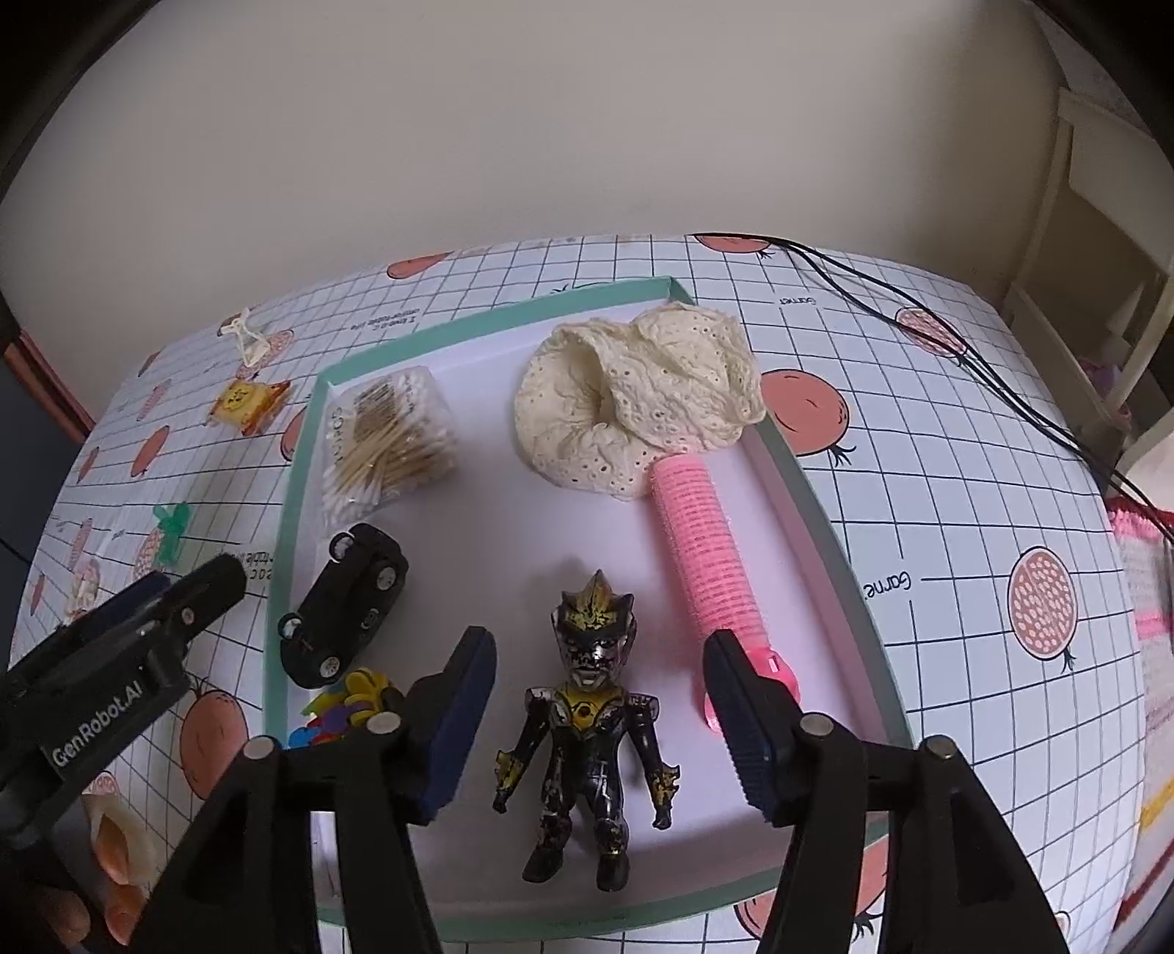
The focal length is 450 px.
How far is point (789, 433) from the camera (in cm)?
21.5
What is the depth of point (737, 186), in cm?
32.8
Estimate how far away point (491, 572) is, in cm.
18.8
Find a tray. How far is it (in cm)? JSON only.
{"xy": [491, 541], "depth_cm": 19.6}
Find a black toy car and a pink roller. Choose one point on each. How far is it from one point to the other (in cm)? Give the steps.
Black toy car: pixel (356, 588), depth ≈ 16.2 cm
Pink roller: pixel (719, 594), depth ≈ 14.8 cm
Gap across the image ≈ 13.8 cm
Depth gap = 16.2 - 14.8 = 1.4 cm
Straight-line distance = sqrt(gap across the image^2 + depth gap^2) = sqrt(13.8^2 + 1.4^2) = 13.9 cm
